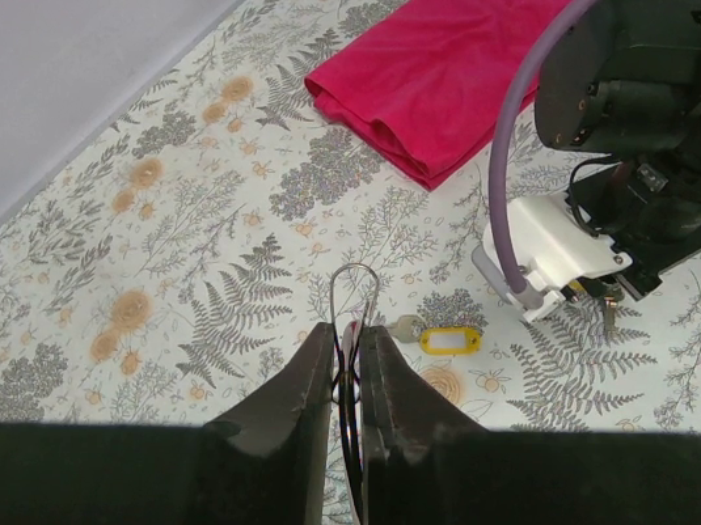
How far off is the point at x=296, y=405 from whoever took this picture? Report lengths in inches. 3.3 in
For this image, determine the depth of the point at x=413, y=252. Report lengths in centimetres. 46.3 cm
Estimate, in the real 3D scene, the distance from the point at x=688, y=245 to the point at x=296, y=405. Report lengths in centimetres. 29.9 cm
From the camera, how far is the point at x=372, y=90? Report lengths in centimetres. 53.4 cm
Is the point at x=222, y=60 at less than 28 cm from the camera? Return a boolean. false
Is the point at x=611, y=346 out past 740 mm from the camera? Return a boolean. false
